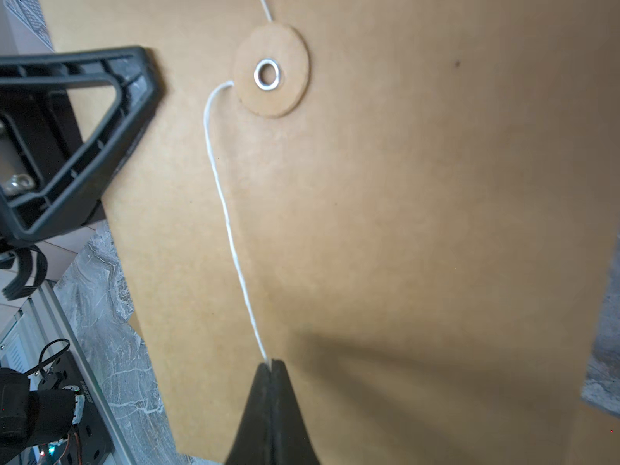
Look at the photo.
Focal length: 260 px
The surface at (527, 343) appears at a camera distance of 0.088 metres.
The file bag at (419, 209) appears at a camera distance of 0.084 metres.
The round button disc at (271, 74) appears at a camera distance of 0.079 metres.
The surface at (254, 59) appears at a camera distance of 0.077 metres.
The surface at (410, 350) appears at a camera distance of 0.093 metres.
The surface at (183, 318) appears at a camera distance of 0.111 metres.
